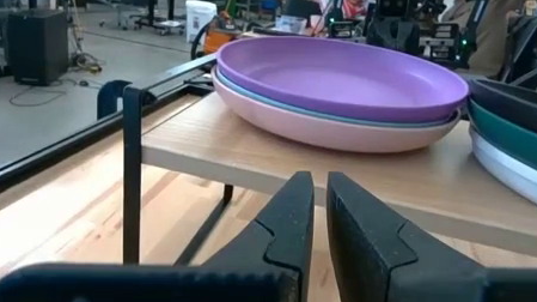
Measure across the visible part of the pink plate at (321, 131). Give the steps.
Physical size ≈ 14.2 cm
Edge pixels: (222, 100), (435, 140)
Apparent size = √((435 - 222)² + (140 - 100)²) = 217 px
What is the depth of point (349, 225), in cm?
7.7
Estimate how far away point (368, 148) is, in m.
0.236
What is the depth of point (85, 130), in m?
0.538
